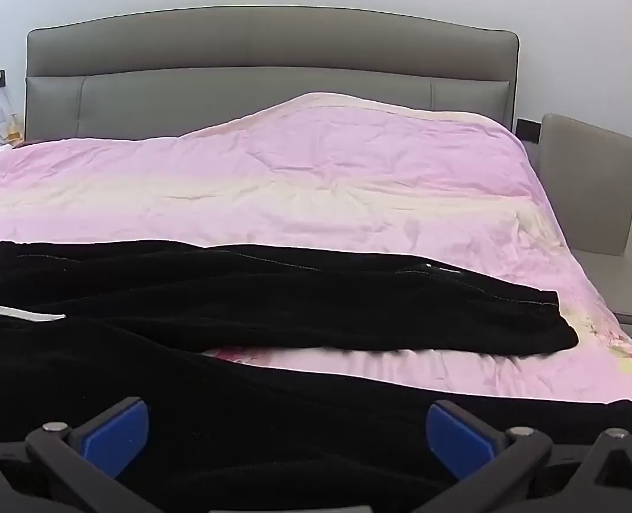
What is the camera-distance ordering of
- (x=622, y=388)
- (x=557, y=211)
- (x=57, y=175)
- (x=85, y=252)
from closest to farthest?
(x=622, y=388) → (x=85, y=252) → (x=57, y=175) → (x=557, y=211)

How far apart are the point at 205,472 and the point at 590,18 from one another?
1.999 metres

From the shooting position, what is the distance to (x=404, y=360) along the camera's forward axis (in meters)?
0.490

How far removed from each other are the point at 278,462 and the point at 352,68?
135.9 centimetres

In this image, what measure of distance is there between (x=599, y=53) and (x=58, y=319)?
6.596 ft

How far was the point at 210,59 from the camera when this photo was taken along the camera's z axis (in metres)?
1.409

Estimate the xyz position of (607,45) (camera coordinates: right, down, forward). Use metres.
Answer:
(1.231, -0.926, 1.370)

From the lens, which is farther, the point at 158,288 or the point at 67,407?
the point at 158,288

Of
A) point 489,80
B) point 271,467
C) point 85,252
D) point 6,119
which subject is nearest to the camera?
point 271,467

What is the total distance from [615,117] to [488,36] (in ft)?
2.303

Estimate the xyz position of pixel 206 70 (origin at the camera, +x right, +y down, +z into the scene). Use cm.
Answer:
(-37.7, -67.3, 141.2)

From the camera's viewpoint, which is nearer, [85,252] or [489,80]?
[85,252]

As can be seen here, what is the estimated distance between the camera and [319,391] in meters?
0.426

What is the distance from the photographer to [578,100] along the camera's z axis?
4.839 feet

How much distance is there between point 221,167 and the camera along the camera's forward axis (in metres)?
1.059

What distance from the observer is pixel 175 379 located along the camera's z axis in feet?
1.327

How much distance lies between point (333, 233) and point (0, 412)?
1.946 feet

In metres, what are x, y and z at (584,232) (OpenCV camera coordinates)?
(0.878, -0.100, 1.226)

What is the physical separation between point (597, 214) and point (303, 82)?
1.066m

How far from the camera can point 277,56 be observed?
1399mm

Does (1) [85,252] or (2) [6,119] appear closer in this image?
(1) [85,252]

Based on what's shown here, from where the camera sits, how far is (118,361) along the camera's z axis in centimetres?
40.9

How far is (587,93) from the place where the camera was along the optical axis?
1.458 meters
